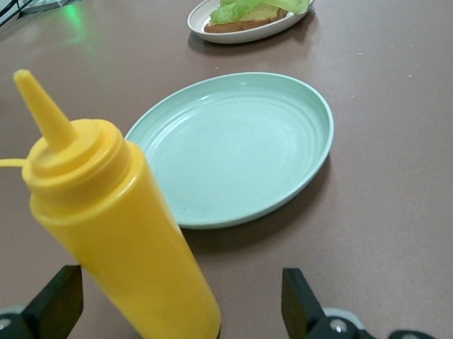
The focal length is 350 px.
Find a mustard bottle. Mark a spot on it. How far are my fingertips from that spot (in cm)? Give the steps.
Where the fingertips would meet: pixel (186, 275), depth ~ 16.4 cm
Mustard bottle: pixel (96, 197), depth ~ 11.3 cm
Forward = object depth - fingertip depth = 11.3 - 16.4 = -5.1 cm
Right of the fingertips ~ -2.6 cm
Down from the fingertips ~ -4.4 cm
Total distance = sqrt(forward**2 + right**2 + down**2) = sqrt((-5.1)**2 + (-2.6)**2 + (-4.4)**2) = 7.2 cm
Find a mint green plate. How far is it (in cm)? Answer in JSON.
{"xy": [233, 144], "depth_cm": 32.8}
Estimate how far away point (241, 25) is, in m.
0.494
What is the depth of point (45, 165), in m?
0.112
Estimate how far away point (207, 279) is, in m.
0.238
